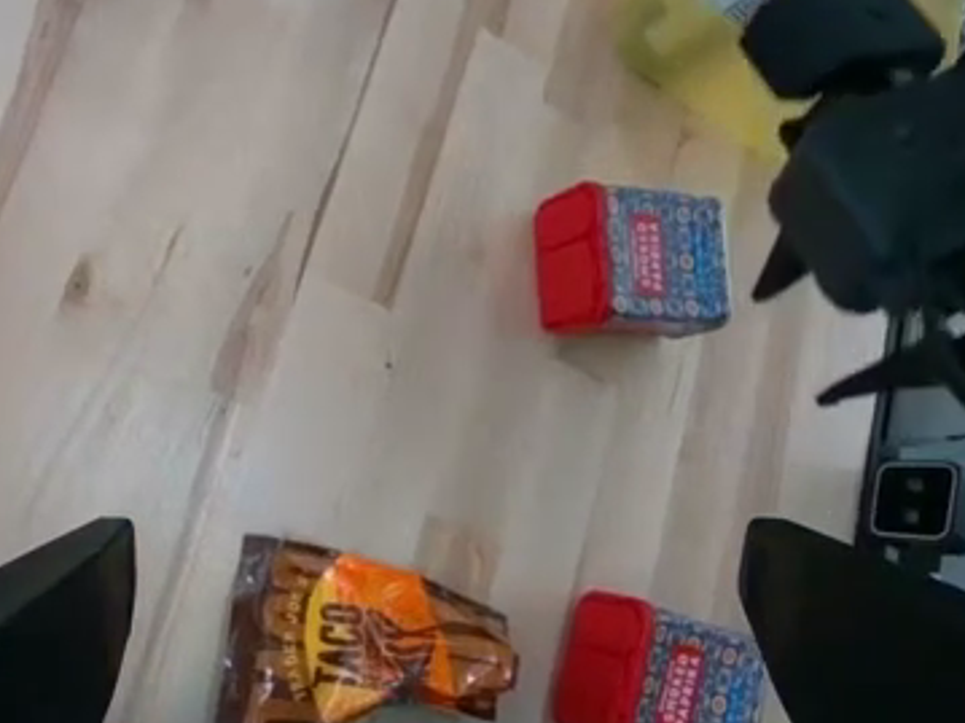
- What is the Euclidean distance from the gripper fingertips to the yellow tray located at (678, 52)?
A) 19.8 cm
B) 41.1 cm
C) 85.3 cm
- B)
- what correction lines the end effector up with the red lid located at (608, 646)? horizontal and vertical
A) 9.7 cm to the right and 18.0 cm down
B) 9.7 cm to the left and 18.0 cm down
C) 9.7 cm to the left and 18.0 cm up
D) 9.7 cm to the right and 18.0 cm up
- A)
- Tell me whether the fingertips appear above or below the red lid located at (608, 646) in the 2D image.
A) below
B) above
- B)
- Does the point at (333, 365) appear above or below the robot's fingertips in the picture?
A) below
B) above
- B)
